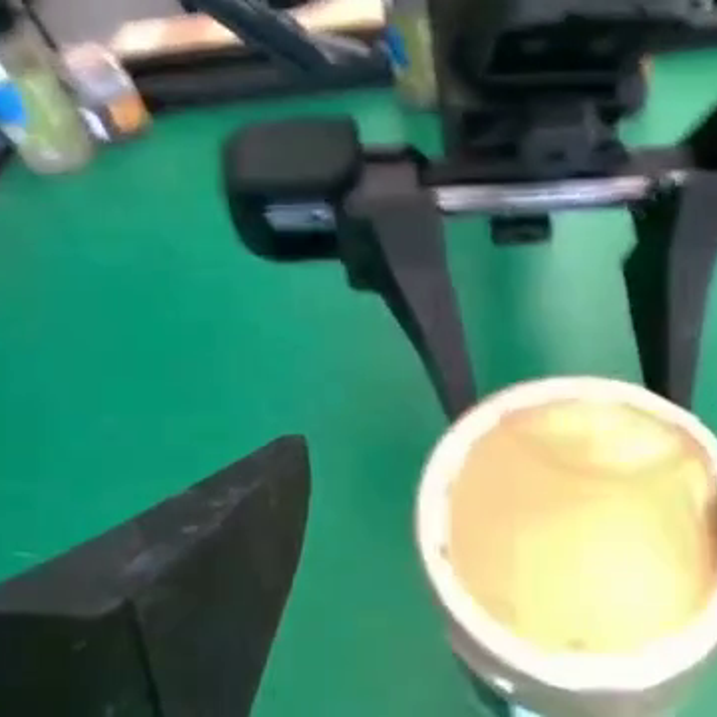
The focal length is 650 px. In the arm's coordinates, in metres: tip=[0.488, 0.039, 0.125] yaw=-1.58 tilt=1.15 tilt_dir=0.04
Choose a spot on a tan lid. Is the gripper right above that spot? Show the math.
Tan lid: pixel (582, 514)
Going straight down, the gripper lands at: (517, 539)
Offset right in the image: about 0.014 m
Offset up in the image: about 0.004 m
Image right, in the arm's axes = (cos(yaw), sin(yaw)) = (cos(-1.58), sin(-1.58)) = (-0.009, -1.000)
Image up, in the arm's axes = (-sin(yaw), cos(yaw)) = (1.000, -0.009)
Move = offset right * image right + offset up * image up = 0.014 * (-0.009, -1.000) + 0.004 * (1.000, -0.009) = (0.004, -0.014) m
New position = tip + move = (0.488, 0.039) + (0.004, -0.014) = (0.492, 0.025) m
Distance to move = sqrt(0.004^2 + (-0.014)^2) = 0.015 m
Lined up (within 0.02 m)? 0.015 < 0.02, so yes
